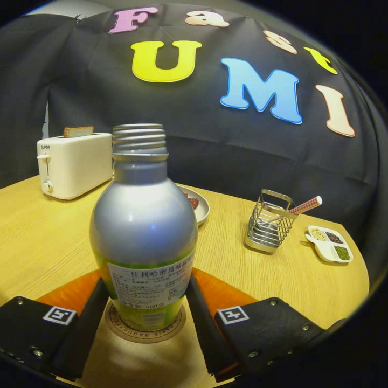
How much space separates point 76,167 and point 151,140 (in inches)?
15.16

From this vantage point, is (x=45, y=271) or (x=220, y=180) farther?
(x=220, y=180)

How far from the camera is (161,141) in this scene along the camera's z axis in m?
0.082

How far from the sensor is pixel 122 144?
7.4 centimetres

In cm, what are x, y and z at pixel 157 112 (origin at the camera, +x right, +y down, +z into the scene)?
(-11.8, -35.0, 58.9)

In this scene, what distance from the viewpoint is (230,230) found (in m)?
0.325

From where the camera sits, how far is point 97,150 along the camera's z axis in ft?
1.360

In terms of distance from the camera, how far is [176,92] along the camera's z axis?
55.0 centimetres

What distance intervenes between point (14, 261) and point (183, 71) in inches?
31.36

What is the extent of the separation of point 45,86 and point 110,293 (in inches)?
47.73

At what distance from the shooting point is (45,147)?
300 mm

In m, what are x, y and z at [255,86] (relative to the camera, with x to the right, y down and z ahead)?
(0.246, -0.421, 0.484)

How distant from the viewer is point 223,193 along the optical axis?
623mm

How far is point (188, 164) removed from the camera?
62.8 cm

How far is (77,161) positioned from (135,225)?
1.297 ft

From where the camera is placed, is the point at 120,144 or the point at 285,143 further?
the point at 285,143

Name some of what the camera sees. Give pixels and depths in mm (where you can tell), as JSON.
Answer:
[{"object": "wooden table", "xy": [27, 237], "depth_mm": 199}, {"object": "round coaster", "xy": [145, 336]}, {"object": "divided dish", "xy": [330, 243]}, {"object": "white toaster", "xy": [74, 164], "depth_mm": 348}, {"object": "plate", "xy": [201, 209], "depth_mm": 353}, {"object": "wire basket", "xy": [268, 223]}]

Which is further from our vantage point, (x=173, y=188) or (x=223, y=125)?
(x=223, y=125)
